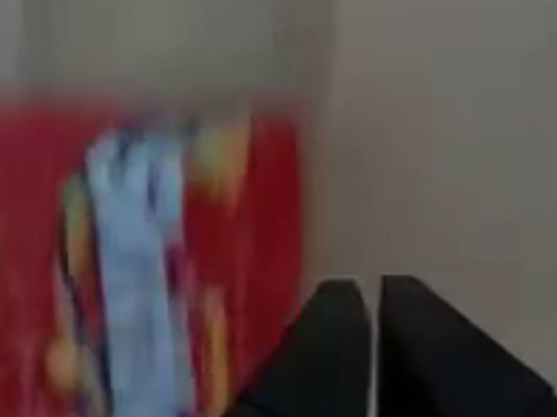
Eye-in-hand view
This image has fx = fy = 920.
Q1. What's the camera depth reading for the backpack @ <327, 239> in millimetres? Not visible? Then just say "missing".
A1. missing

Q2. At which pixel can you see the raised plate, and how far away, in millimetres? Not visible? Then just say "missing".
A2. missing

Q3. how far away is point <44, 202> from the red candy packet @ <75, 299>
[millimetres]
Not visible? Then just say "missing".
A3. 15mm

